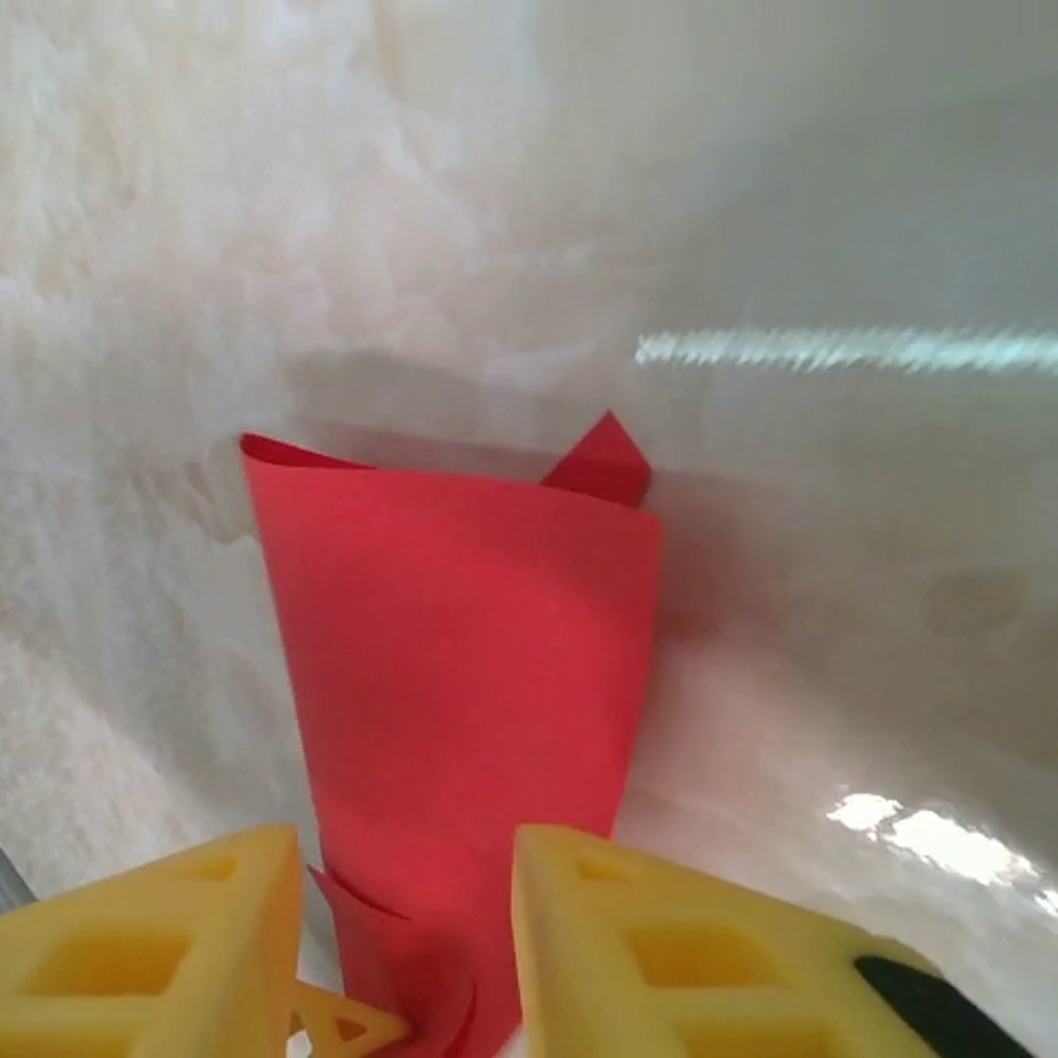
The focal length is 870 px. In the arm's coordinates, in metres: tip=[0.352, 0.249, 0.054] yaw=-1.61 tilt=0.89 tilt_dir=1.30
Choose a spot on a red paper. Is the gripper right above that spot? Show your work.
Red paper: at (463, 616)
Where the gripper would land: (658, 733)
Offset right in the image ≈ -0.034 m
Offset up in the image ≈ 0.009 m
Image right, in the arm's axes = (cos(yaw), sin(yaw)) = (cos(-1.61), sin(-1.61)) = (-0.039, -0.999)
Image up, in the arm's axes = (-sin(yaw), cos(yaw)) = (0.999, -0.039)
Move = offset right * image right + offset up * image up = -0.034 * (-0.039, -0.999) + 0.009 * (0.999, -0.039) = (0.010, 0.034) m
Goal = tip + move = (0.352, 0.249) + (0.010, 0.034) = (0.362, 0.283) m
Length of the move = sqrt(0.010^2 + 0.034^2) = 0.035 m
Lined up (within 0.02 m)? 0.035 >= 0.02, so no
